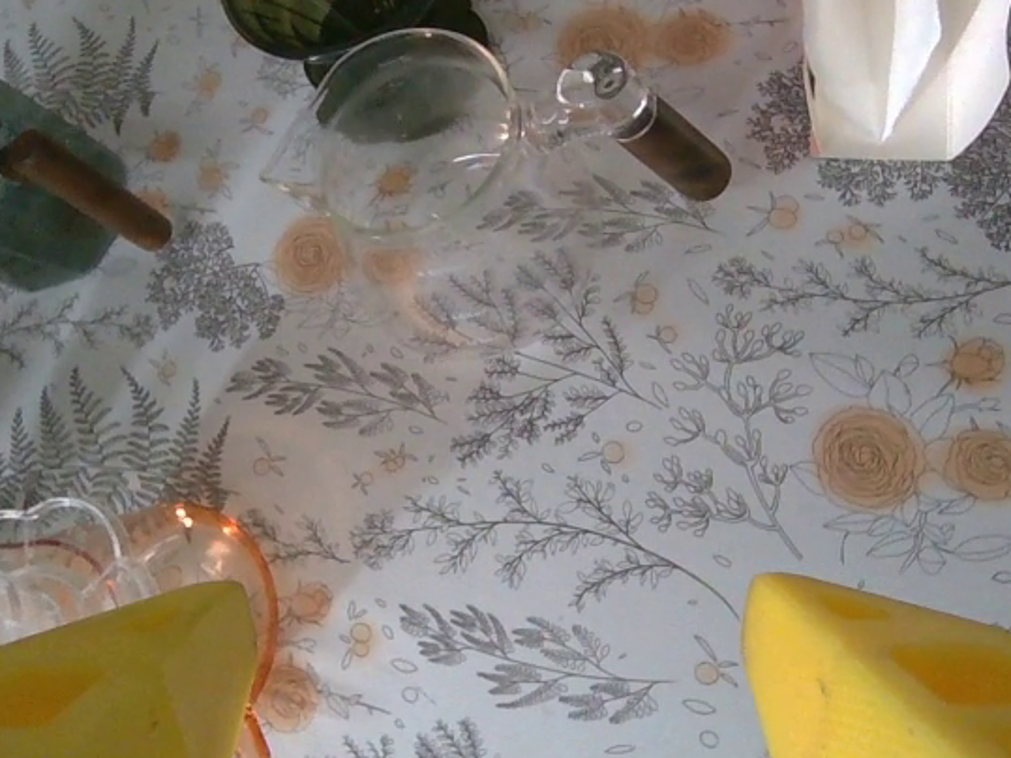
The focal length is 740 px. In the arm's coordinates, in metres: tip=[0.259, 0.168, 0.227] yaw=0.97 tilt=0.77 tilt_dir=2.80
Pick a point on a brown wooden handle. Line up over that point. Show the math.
Brown wooden handle: at (36, 160)
Going straight down, the gripper lands at: (621, 575)
Gap right in the image ≈ -0.216 m
Gap up in the image ≈ 0.163 m
Image right, in the arm's axes = (cos(yaw), sin(yaw)) = (cos(0.97), sin(0.97)) = (0.565, 0.825)
Image up, in the arm's axes = (-sin(yaw), cos(yaw)) = (-0.825, 0.565)
Move = gap right * image right + gap up * image up = -0.216 * (0.565, 0.825) + 0.163 * (-0.825, 0.565) = (-0.257, -0.086) m
Goal = tip + move = (0.259, 0.168) + (-0.257, -0.086) = (0.002, 0.082) m
Distance to move = sqrt((-0.257)^2 + (-0.086)^2) = 0.271 m
Already lined up (within 0.02 m)? 0.271 >= 0.02, so no
